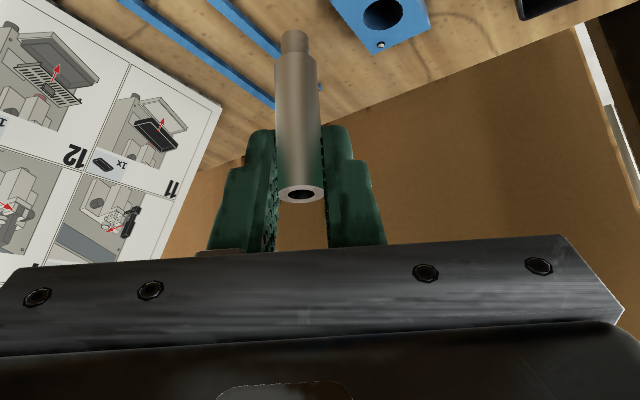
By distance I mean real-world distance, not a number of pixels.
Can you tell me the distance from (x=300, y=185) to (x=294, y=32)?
7.1 centimetres

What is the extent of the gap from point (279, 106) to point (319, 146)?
0.023 metres

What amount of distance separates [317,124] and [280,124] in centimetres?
1.4

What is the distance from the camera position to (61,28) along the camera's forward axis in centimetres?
25.3

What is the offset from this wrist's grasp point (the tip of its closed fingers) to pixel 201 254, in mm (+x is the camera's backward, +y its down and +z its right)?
(70, 34, -20)

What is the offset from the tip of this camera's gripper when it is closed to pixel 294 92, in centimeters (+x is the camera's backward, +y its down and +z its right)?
(1.1, -2.0, -0.2)

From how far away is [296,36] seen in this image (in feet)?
0.539

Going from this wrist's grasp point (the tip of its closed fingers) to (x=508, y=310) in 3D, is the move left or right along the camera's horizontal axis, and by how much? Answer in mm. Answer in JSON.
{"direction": "right", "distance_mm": 39}

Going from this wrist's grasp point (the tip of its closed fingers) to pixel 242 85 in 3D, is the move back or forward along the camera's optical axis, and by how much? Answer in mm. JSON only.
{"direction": "forward", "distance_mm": 170}

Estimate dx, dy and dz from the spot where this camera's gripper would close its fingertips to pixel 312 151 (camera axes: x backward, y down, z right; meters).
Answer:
(0.019, 0.003, 0.005)

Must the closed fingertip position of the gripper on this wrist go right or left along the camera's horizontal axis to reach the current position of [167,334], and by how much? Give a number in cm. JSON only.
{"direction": "left", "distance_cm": 1.7}

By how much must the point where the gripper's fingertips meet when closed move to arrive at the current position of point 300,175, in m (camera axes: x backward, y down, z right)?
(0.024, 0.012, 0.001)

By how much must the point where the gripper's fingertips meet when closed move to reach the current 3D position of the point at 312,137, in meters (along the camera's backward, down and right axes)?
(0.016, -0.002, 0.005)

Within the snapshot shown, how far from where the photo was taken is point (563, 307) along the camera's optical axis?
0.211 feet

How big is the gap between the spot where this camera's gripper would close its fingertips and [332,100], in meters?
0.222

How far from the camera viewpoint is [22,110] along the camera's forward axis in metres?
0.249

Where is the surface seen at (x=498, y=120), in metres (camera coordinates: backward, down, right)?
(-0.510, -0.103, 0.232)

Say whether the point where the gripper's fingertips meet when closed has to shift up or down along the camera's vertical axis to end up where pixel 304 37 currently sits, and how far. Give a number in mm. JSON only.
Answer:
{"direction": "up", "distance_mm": 48}

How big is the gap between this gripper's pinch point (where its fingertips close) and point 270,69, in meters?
0.187

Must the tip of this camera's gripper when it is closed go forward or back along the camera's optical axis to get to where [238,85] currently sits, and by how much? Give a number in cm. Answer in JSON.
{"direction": "forward", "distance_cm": 17.0}
